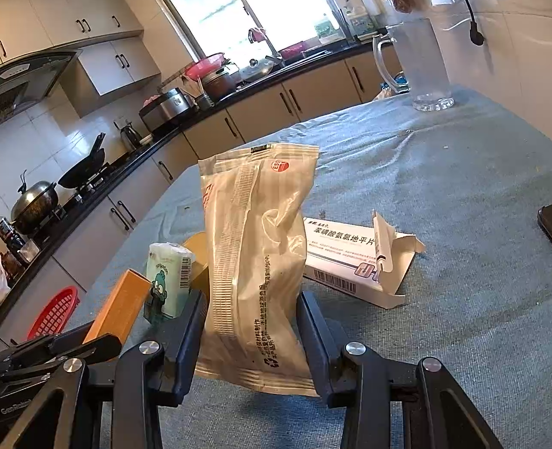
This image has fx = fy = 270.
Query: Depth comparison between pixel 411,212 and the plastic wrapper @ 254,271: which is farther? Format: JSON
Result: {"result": "pixel 411,212"}
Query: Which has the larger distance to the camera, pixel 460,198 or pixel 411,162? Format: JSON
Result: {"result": "pixel 411,162"}
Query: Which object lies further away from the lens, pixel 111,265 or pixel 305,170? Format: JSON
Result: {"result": "pixel 111,265"}
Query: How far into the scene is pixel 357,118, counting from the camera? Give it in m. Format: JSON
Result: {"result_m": 0.430}
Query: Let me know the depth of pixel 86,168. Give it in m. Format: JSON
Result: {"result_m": 1.061}
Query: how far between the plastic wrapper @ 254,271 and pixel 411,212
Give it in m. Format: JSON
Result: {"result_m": 0.166}
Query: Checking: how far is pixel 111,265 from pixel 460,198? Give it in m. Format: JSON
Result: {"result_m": 0.496}
